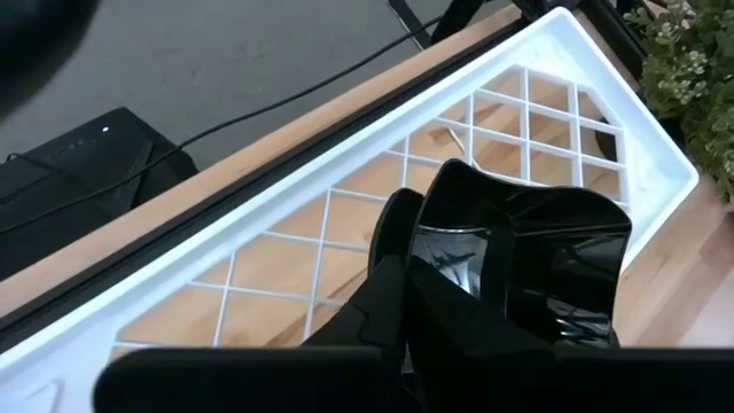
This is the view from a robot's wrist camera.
(1) Let me know whether the surface at <194, 317> is farther from the camera than 58 centimeters. Yes or no?
Solution: No.
(2) What's the 3D distance the surface at <584, 158> to the surface at <194, 317>? No need to be exact.
Solution: 29 centimeters.
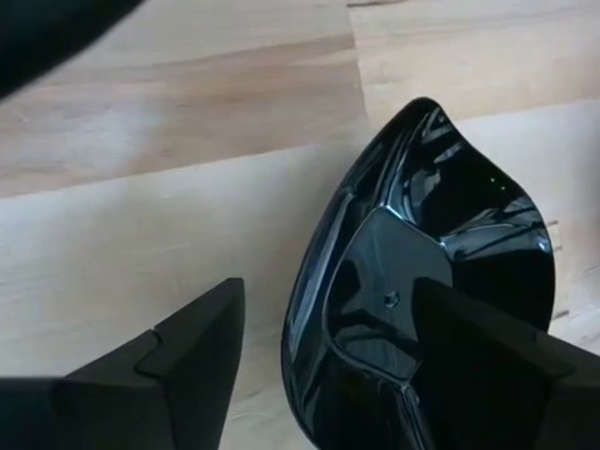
(3) Let me know whether the surface at <35, 75> is farther from the camera than 4 centimeters. Yes or no?
Solution: Yes.
(4) What's the 3D distance the surface at <25, 270> to the surface at <49, 51>? No need to be exact.
Solution: 5 centimeters.
